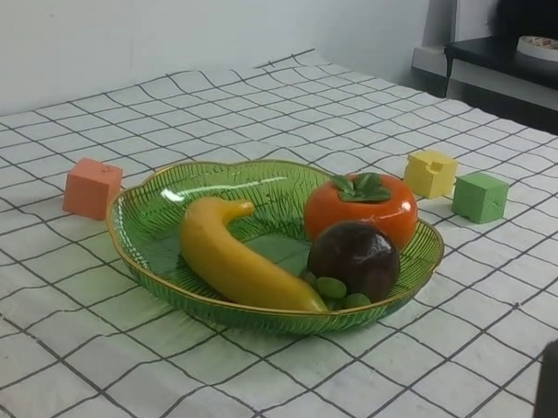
The actual distance between the point at (370, 91) and the point at (547, 5) is close to 50.6 cm.
The point at (193, 98) appears at a camera distance of 105.5 cm.
The range from the camera to the point at (209, 56) is 109.9 cm.
Measured point to point, the point at (209, 56) and the point at (193, 98) are 7.8 cm apart.
